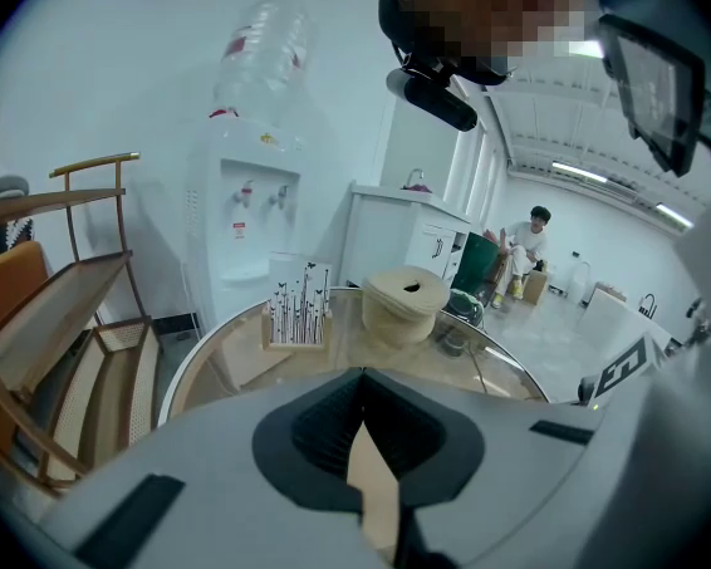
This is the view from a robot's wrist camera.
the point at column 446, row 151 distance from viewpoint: 1.70 m
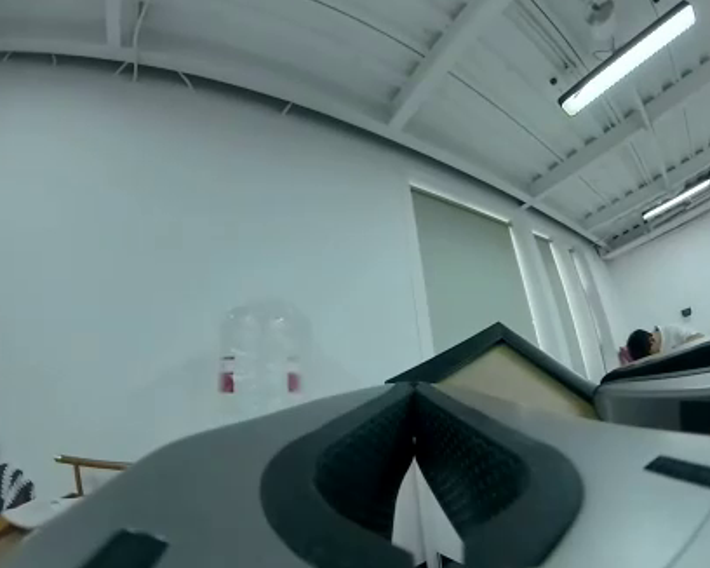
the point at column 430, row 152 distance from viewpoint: 1.80 m
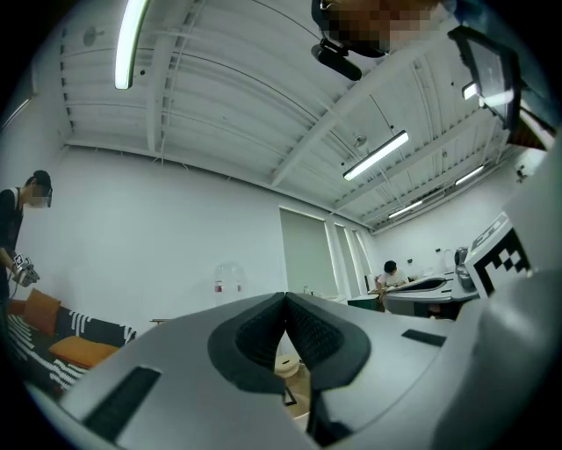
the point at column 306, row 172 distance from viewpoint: 2.22 m
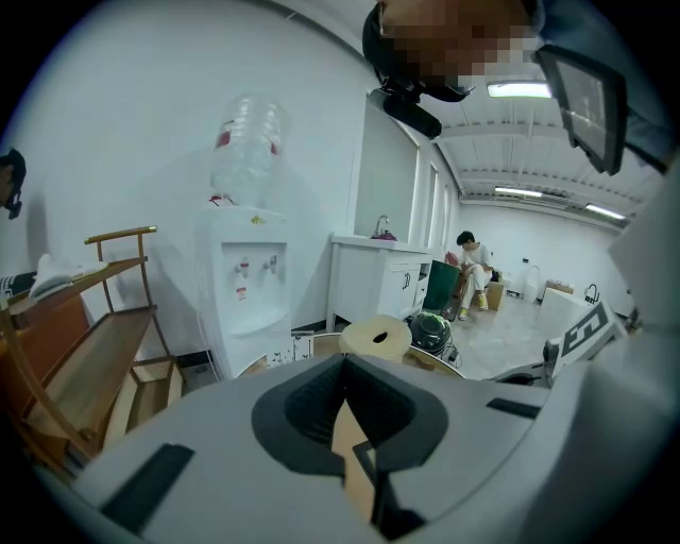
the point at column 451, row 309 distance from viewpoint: 1.66 m
